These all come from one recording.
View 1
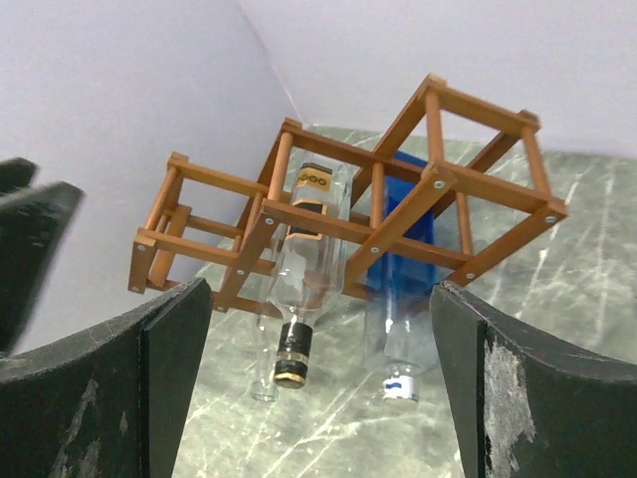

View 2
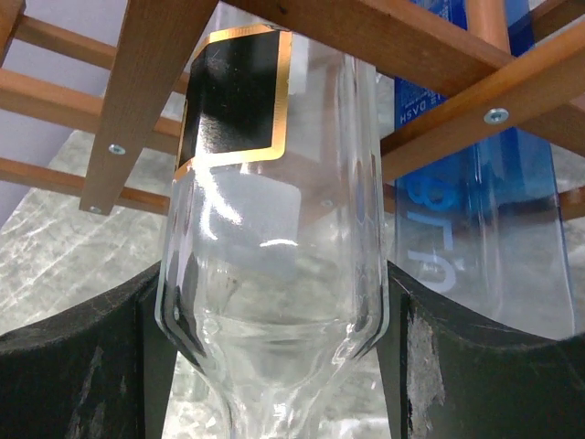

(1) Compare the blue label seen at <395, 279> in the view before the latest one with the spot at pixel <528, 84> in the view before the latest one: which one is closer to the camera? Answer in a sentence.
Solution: Measured from the camera, the closer of the blue label seen at <395, 279> in the view before the latest one and the spot at pixel <528, 84> in the view before the latest one is the blue label seen at <395, 279> in the view before the latest one.
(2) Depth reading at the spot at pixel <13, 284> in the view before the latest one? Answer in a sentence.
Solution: Along the camera's viewing axis, the spot at pixel <13, 284> in the view before the latest one is 19.7 centimetres out.
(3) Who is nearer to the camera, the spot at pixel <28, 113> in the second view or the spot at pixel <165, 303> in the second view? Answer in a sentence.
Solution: Checking the spot at pixel <28, 113> in the second view against the spot at pixel <165, 303> in the second view, the one with less depth is the spot at pixel <165, 303> in the second view.
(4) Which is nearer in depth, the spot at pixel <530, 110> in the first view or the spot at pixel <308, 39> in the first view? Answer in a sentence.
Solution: Looking at the spot at pixel <530, 110> in the first view and the spot at pixel <308, 39> in the first view, what sits nearer the lens is the spot at pixel <530, 110> in the first view.
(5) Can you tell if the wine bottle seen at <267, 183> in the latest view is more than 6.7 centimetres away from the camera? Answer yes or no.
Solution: yes
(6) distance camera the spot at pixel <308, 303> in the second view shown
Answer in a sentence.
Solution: From the look of it, the spot at pixel <308, 303> in the second view shown is 10.3 centimetres from the camera.
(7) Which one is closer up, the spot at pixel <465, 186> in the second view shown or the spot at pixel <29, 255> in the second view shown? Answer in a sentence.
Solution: The nearer to the camera, of the spot at pixel <465, 186> in the second view shown and the spot at pixel <29, 255> in the second view shown, is the spot at pixel <465, 186> in the second view shown.
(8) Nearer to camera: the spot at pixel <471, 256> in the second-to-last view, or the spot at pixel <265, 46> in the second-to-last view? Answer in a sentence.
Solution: Between the spot at pixel <471, 256> in the second-to-last view and the spot at pixel <265, 46> in the second-to-last view, the lens is nearest to the spot at pixel <471, 256> in the second-to-last view.
